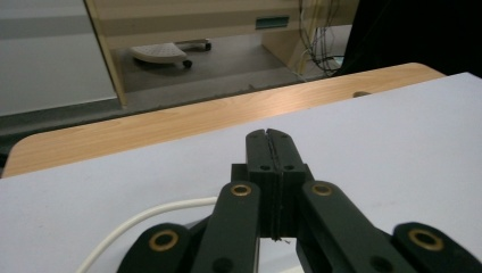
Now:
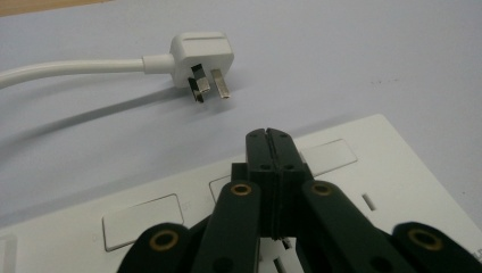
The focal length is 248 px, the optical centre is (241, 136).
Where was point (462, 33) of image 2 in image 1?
[443, 160]
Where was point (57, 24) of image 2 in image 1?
[153, 156]
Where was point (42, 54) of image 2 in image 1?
[145, 180]
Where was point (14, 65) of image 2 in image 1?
[129, 189]
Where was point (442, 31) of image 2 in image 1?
[428, 158]
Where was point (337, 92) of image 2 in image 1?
hidden
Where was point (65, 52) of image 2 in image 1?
[159, 179]
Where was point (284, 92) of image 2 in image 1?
hidden
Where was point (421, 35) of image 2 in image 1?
[410, 162]
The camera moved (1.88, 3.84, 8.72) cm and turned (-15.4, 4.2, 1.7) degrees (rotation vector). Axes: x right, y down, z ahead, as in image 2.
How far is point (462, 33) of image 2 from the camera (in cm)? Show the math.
In image 1: (443, 160)
Lens distortion: small
Without the rotation = (443, 160) rotated by (15.4, -4.2, -1.7) degrees = (416, 88)
Disparity in y = 88 - 33 = 55 px
Pixels from centre = 88 - 136 = -48 px
Depth = (focal length * move down - pixels from centre * move ahead) / disparity = (248 * 3.84 - (-48) * 8.72) / 55 = (952.32 - (-418.56)) / 55 = 1370.88 / 55 = 24.9 cm
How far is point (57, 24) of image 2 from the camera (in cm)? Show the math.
In image 1: (153, 156)
Lens distortion: small
Without the rotation = (153, 156) rotated by (15.4, -4.2, -1.7) degrees = (130, 91)
Disparity in x = 130 - 57 = 73 px
Pixels from centre = 130 - 241 = -111 px
Depth = (focal length * move right - pixels from centre * move ahead) / disparity = (248 * 1.88 - (-111) * 8.72) / 73 = (466.24 - (-967.92)) / 73 = 1434.16 / 73 = 19.6 cm
